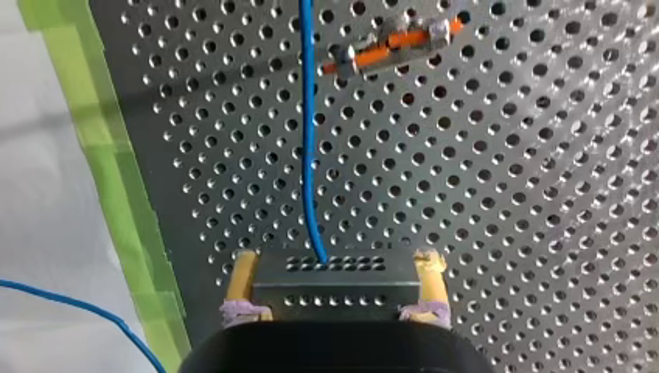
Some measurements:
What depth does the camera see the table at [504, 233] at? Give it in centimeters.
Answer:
The depth is 32.8 cm.
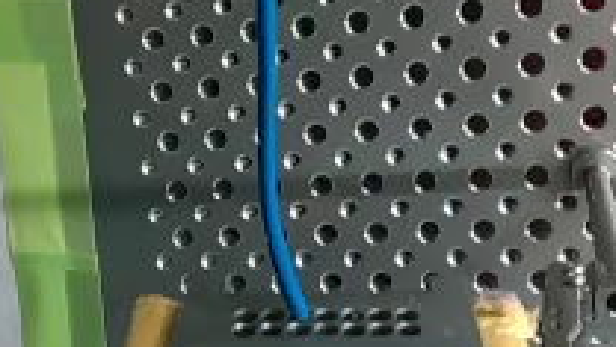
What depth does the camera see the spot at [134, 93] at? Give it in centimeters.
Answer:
The depth is 35.0 cm.
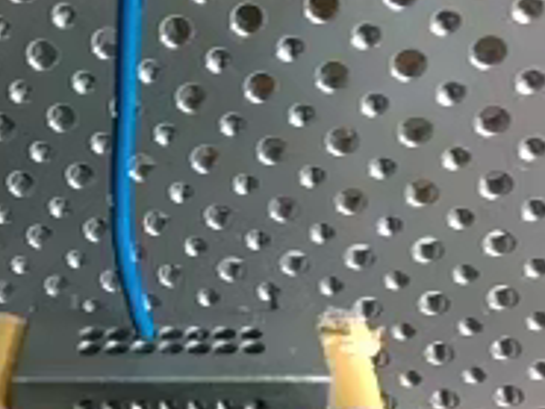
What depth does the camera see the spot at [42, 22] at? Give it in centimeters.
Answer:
The depth is 24.4 cm.
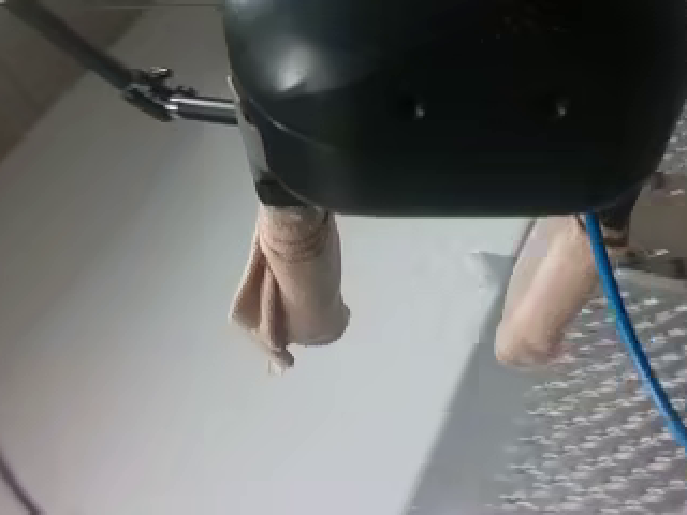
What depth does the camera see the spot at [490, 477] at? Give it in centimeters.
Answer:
The depth is 39.3 cm.
